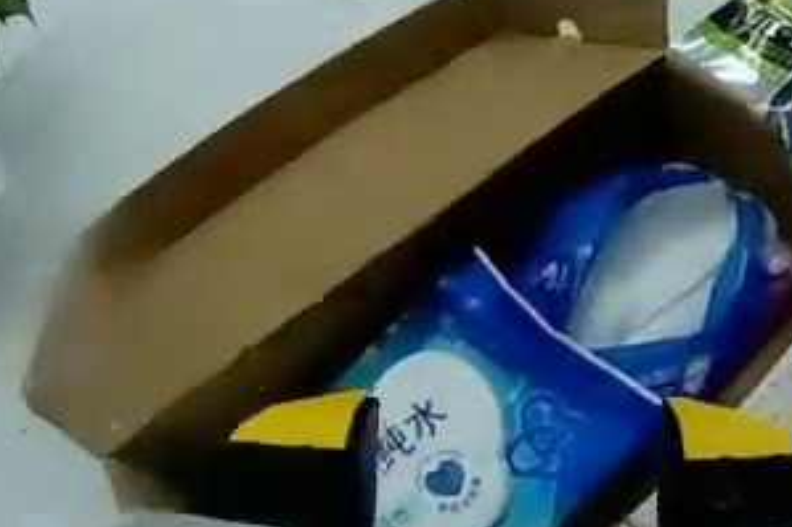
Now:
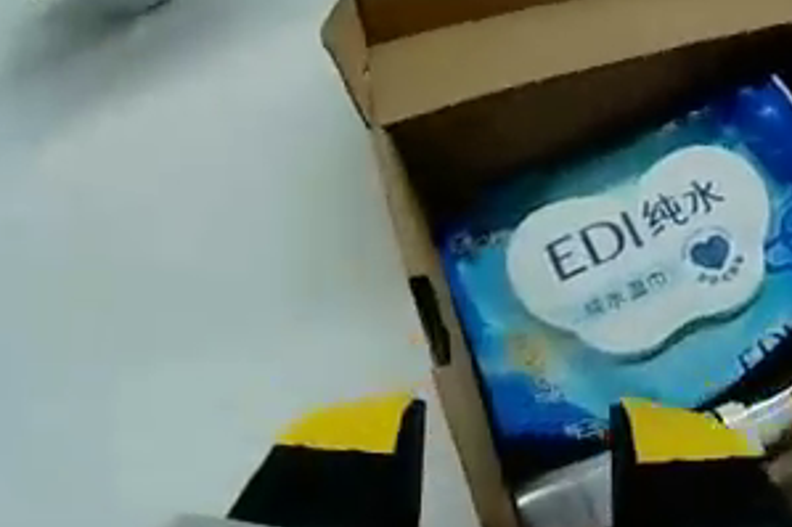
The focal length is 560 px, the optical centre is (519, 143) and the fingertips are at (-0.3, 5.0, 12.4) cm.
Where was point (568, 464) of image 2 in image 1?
out of view
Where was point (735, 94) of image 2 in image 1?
[436, 286]
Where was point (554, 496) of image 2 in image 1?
out of view
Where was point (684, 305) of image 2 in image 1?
out of view
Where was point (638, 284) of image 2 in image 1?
[385, 523]
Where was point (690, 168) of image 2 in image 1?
[408, 386]
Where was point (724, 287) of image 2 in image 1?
[468, 512]
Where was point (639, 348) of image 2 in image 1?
out of view
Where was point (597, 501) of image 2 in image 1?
out of view
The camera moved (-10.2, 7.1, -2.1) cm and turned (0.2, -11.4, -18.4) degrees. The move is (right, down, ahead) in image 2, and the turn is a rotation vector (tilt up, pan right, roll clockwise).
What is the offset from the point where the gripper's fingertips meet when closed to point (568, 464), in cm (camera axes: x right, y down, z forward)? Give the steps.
In image 1: out of view, so can't triangulate
Depth: about 17.0 cm
Right of the camera: about 1.7 cm
Down from the camera: about 11.1 cm
From the fingertips = (right, down, depth) - fingertips = (1.7, 11.1, 17.0) - (-0.3, 5.0, 12.4) = (2.0, 6.1, 4.6) cm
Is that point where the fingertips would close? no
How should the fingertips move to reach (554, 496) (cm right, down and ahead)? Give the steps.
In image 1: out of view, so can't triangulate
Depth: about 15.9 cm
Right of the camera: about 1.2 cm
Down from the camera: about 11.7 cm
From the fingertips = (right, down, depth) - fingertips = (1.2, 11.7, 15.9) - (-0.3, 5.0, 12.4) = (1.5, 6.7, 3.5) cm
Is that point where the fingertips would close? no
